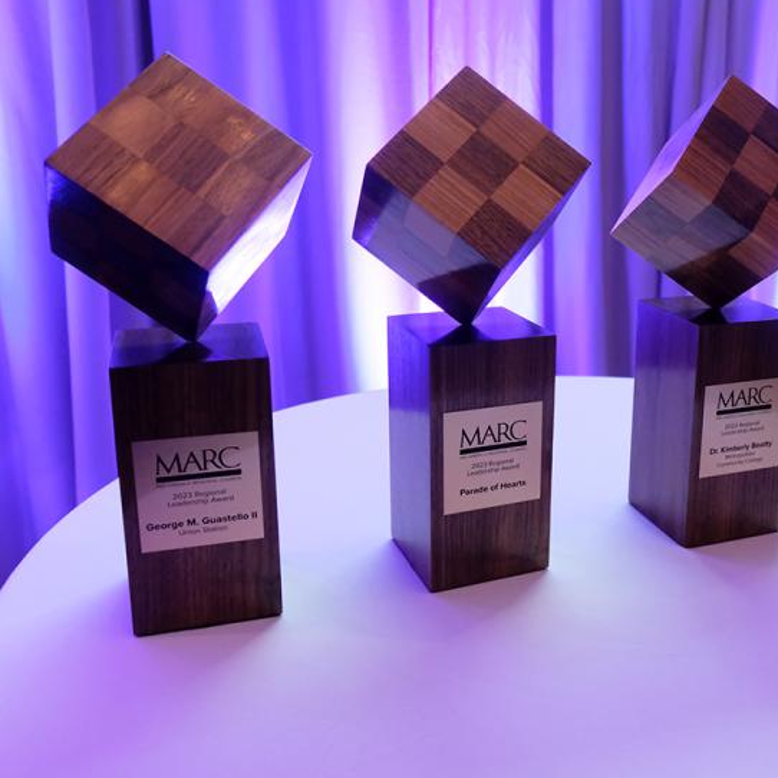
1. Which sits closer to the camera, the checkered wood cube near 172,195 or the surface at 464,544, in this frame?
checkered wood cube near 172,195
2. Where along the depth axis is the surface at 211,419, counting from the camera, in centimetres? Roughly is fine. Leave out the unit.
56
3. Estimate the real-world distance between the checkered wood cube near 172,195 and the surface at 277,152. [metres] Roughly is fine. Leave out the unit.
0.06
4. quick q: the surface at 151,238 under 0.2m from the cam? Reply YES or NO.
NO
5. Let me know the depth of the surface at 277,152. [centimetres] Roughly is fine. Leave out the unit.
55
